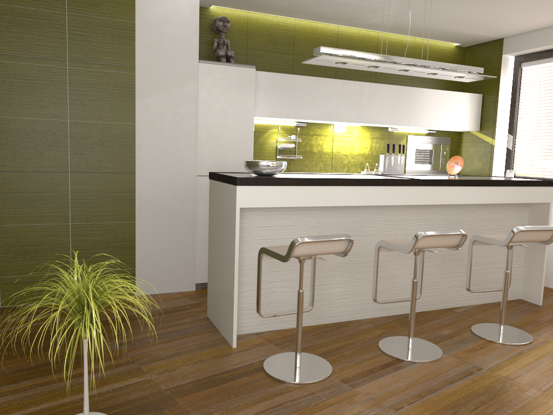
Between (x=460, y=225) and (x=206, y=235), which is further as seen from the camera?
(x=206, y=235)

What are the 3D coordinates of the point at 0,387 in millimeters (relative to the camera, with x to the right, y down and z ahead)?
(-1481, 965, 2567)

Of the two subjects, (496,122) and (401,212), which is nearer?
(401,212)

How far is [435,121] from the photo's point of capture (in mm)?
5470

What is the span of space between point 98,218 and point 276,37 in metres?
2.55

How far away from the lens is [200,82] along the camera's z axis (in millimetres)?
4232

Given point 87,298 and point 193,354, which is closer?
point 87,298

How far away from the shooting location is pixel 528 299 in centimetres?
445

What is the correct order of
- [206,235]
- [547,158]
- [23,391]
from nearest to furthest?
1. [23,391]
2. [206,235]
3. [547,158]

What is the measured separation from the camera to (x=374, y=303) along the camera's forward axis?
3.86 m

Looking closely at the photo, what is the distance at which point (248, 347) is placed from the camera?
321cm

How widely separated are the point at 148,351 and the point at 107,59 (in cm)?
236

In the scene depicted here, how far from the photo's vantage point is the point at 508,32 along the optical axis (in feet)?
16.9

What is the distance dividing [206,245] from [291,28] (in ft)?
7.95

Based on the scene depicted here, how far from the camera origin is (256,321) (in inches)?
136

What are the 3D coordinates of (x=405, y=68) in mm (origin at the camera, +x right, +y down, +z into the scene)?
(1019, -1092, 3774)

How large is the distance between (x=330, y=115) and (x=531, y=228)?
2.32m

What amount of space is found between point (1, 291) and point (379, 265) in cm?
302

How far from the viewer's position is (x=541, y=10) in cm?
438

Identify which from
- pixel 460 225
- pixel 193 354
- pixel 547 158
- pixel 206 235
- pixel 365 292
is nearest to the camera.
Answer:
pixel 193 354

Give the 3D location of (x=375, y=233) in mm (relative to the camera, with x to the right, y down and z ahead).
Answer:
(782, 202, 3778)

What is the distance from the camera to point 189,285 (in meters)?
4.41

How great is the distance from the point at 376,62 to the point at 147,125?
1.96 metres
